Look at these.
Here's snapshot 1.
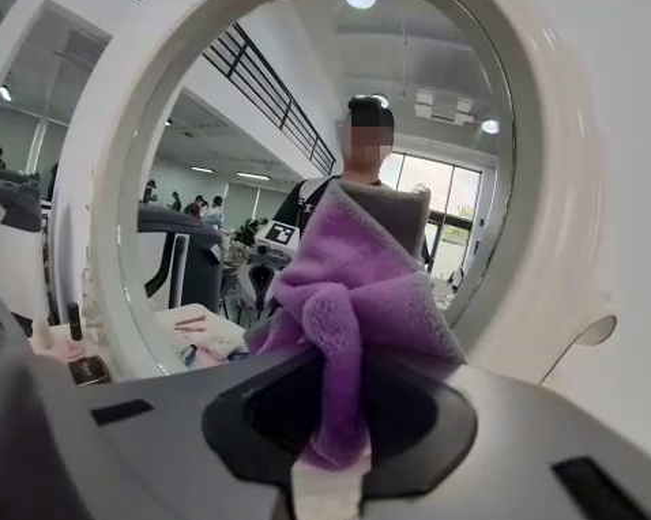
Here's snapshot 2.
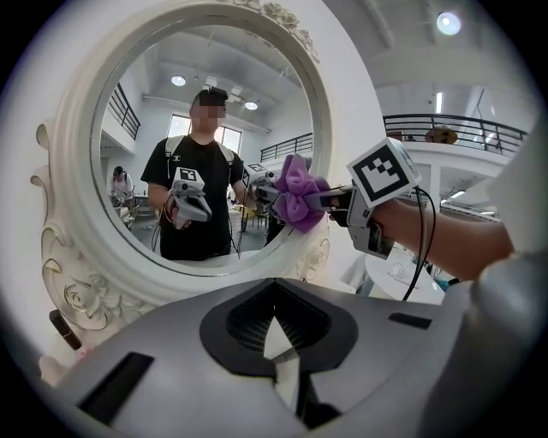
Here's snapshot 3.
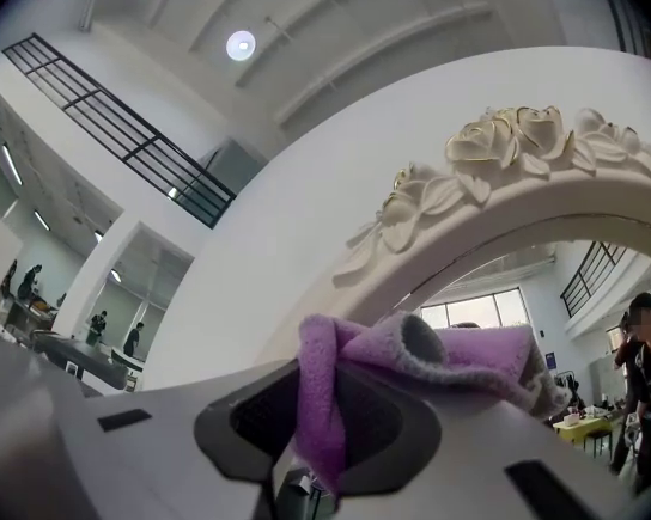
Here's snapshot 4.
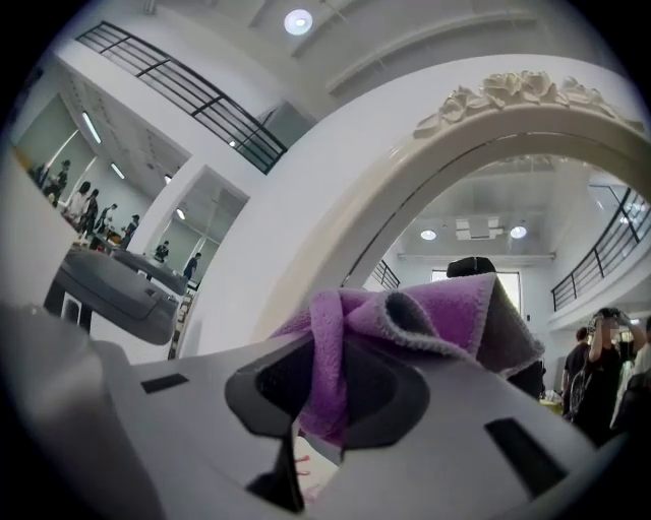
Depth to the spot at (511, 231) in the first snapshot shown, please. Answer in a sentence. The spot at (511, 231) in the first snapshot shown is at a depth of 8.1 centimetres.
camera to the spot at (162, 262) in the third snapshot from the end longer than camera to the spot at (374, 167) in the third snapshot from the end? yep
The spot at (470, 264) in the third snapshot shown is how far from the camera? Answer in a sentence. The depth at the spot at (470, 264) in the third snapshot shown is 11.4 centimetres.
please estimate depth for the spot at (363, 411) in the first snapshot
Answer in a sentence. Along the camera's viewing axis, the spot at (363, 411) in the first snapshot is 10.1 centimetres out.
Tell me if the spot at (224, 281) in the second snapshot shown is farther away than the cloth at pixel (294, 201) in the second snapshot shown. nope
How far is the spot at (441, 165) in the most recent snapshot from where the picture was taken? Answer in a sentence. The spot at (441, 165) in the most recent snapshot is at a depth of 12.0 centimetres.
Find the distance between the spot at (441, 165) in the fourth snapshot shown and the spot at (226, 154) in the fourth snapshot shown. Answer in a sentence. The distance from the spot at (441, 165) in the fourth snapshot shown to the spot at (226, 154) in the fourth snapshot shown is 273.9 centimetres.
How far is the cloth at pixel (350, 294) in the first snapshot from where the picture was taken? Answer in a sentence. From the lens, the cloth at pixel (350, 294) in the first snapshot is about 10.0 centimetres away.
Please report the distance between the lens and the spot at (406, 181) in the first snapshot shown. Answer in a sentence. Along the camera's viewing axis, the spot at (406, 181) in the first snapshot shown is 529.6 centimetres out.
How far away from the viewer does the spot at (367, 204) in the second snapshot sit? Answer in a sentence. The spot at (367, 204) in the second snapshot sits 13.8 centimetres from the camera.
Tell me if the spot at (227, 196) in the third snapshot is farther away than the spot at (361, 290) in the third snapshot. yep
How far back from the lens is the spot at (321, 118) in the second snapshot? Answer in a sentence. The range from the camera to the spot at (321, 118) in the second snapshot is 29.1 centimetres.
